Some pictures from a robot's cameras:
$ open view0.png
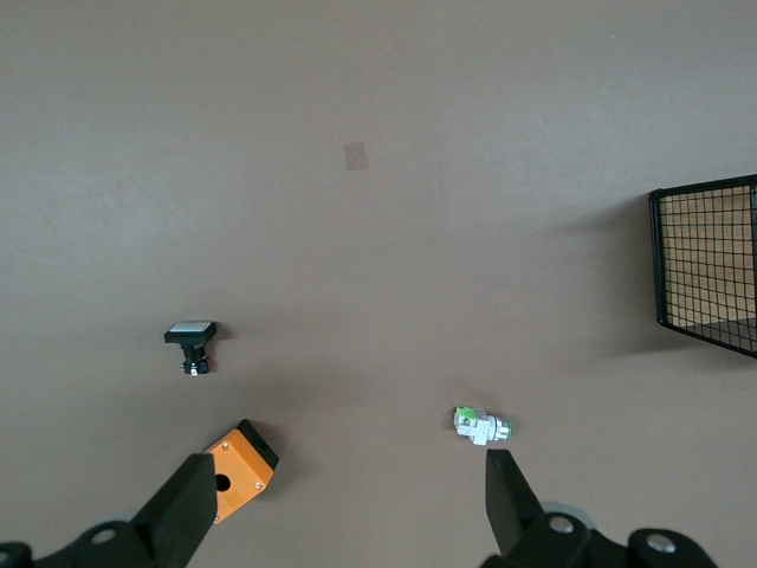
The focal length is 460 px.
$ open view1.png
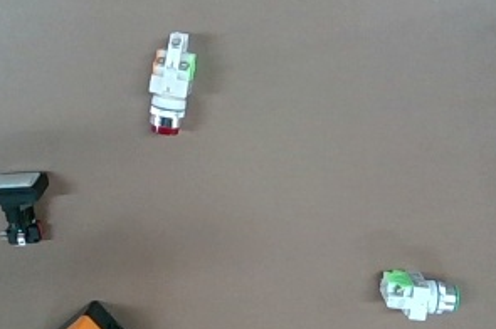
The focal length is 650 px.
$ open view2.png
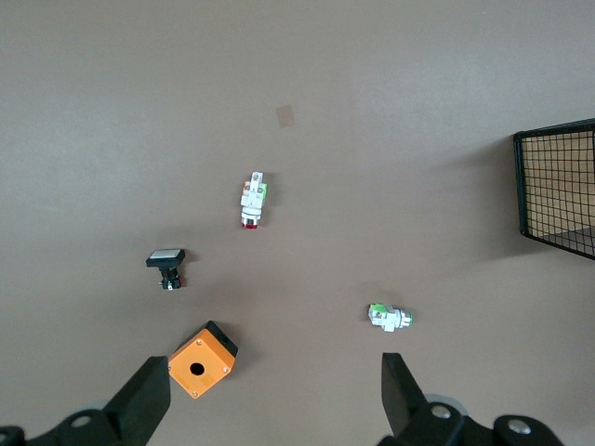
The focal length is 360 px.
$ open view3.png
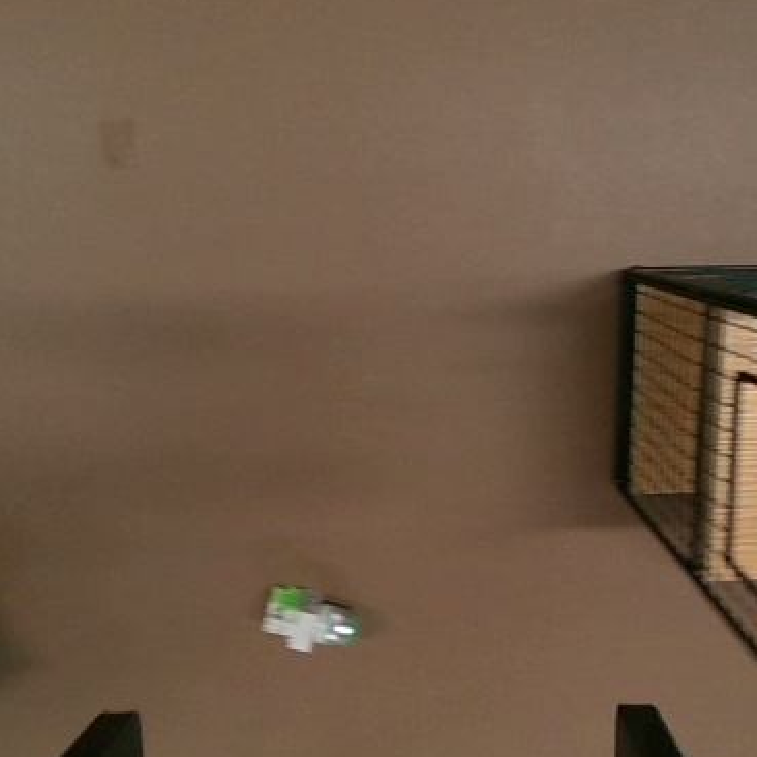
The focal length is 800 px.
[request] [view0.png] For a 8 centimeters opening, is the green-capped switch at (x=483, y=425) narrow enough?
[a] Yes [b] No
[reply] [a] Yes
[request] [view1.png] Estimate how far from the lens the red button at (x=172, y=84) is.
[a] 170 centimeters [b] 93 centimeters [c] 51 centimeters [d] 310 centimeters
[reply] [c] 51 centimeters
